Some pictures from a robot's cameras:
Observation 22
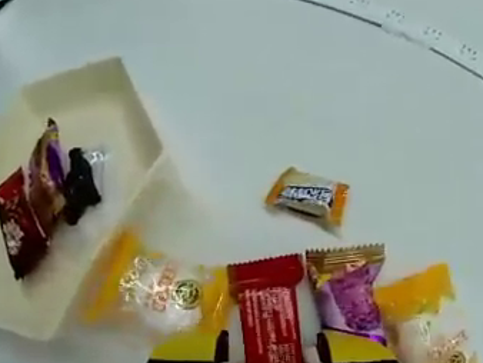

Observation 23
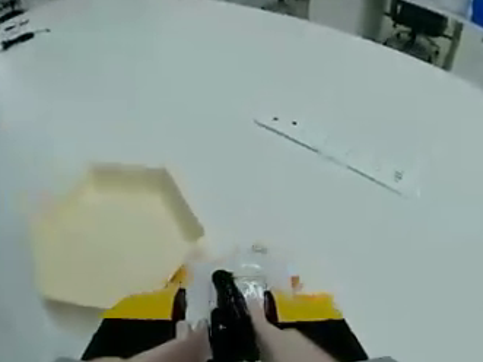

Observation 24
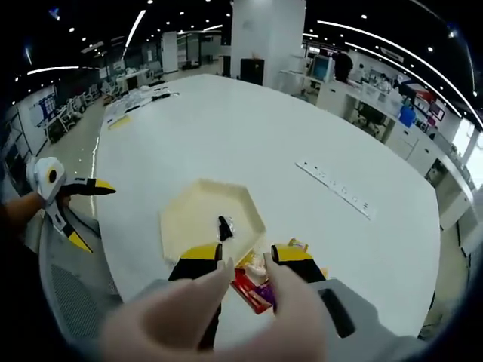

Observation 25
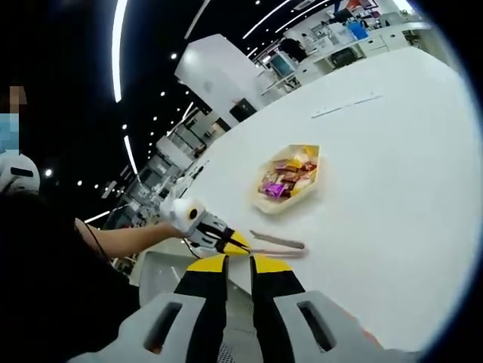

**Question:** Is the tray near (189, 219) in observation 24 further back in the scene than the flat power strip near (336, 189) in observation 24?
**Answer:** no

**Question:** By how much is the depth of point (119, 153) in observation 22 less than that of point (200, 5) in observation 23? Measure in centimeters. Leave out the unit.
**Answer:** 85.2

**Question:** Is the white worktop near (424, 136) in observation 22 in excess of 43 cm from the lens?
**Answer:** no

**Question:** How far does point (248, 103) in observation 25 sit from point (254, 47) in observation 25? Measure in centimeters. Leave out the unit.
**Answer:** 388.9

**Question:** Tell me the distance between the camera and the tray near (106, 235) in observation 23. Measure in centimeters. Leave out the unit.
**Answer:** 34.8

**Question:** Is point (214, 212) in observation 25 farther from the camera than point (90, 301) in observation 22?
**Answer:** yes

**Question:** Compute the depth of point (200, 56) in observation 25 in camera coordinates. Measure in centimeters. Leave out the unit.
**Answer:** 222.2

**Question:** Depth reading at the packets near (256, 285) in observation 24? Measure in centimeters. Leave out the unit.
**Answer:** 22.7

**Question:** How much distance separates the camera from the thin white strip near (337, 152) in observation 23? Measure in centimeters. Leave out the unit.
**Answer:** 47.3

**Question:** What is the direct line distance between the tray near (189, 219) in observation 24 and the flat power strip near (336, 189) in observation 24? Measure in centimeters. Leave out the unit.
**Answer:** 38.6

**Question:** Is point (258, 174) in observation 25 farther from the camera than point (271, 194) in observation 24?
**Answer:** yes

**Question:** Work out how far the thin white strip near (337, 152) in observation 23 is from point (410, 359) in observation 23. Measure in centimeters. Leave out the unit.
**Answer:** 32.4

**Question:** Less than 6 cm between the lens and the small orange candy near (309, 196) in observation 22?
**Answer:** no

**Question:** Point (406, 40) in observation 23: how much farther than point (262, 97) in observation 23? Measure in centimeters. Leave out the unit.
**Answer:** 223.1

